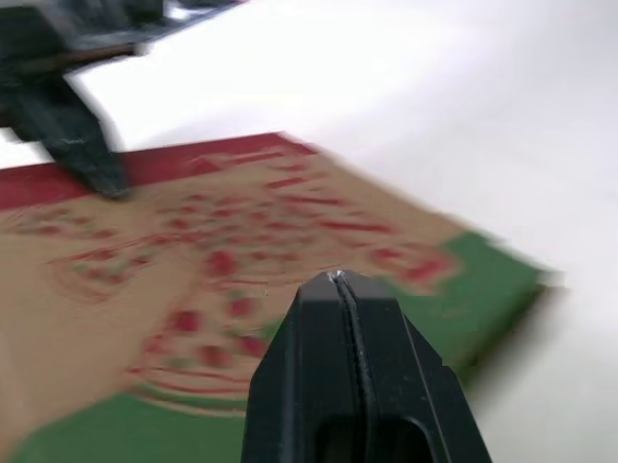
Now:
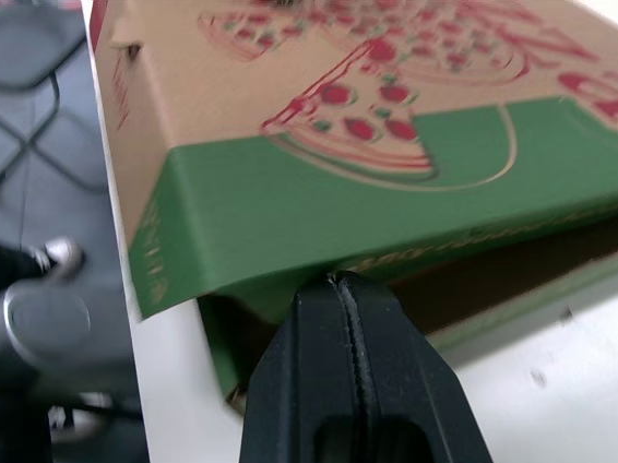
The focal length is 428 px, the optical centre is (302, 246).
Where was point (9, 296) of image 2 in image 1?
out of view
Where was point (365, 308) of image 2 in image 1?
on the gripper
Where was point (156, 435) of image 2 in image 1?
out of view
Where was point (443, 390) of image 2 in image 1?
on the gripper
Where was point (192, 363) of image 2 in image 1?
out of view
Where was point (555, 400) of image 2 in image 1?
out of view
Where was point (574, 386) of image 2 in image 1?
out of view
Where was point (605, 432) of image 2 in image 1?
out of view
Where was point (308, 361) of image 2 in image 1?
on the gripper
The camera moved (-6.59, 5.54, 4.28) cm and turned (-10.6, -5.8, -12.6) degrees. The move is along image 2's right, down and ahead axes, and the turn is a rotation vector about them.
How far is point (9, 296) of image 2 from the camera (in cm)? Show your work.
Same point in image 1: out of view, so can't triangulate
Estimated depth ~ 32.4 cm
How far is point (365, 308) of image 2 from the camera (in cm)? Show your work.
Same point in image 1: it moves with the camera, so can't triangulate
Estimated depth ~ 7.6 cm
